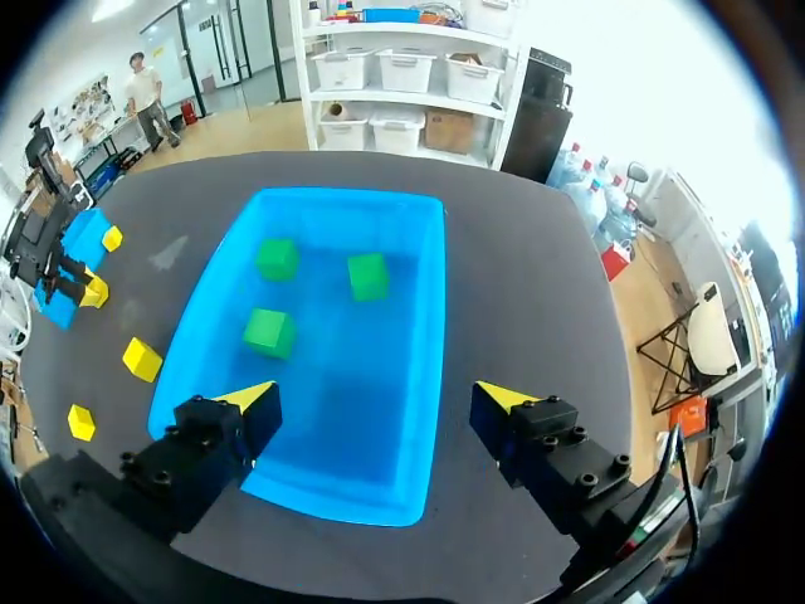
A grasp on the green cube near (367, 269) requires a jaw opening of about 0.03 m.
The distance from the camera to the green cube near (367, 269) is 0.21 m.
